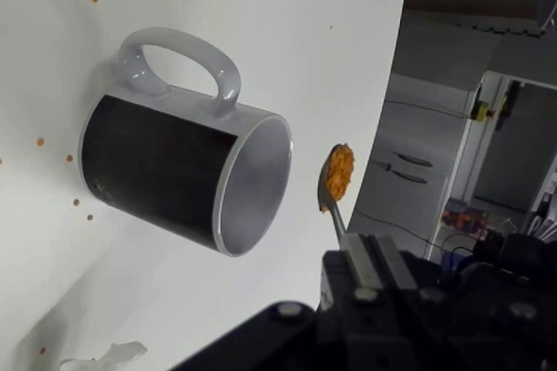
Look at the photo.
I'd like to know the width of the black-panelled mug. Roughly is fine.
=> Something like 12 cm.
